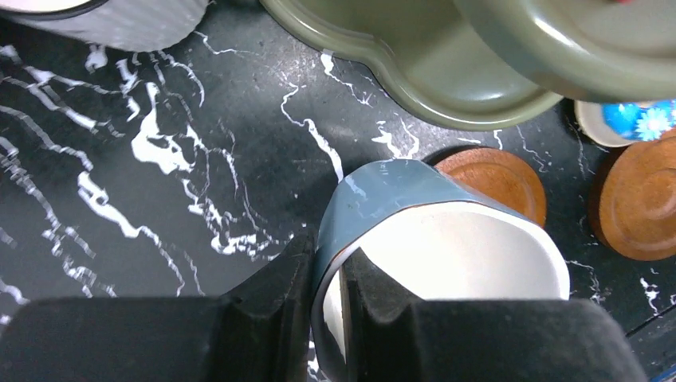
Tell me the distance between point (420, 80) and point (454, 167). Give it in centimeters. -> 6.2
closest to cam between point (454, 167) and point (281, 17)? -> point (281, 17)
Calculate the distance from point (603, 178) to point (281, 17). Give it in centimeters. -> 25.4
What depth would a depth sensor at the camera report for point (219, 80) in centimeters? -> 21.5
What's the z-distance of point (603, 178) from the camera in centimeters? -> 25.3
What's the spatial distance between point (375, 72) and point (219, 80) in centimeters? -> 9.8
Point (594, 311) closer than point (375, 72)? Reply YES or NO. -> YES
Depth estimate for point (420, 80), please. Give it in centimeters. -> 22.0
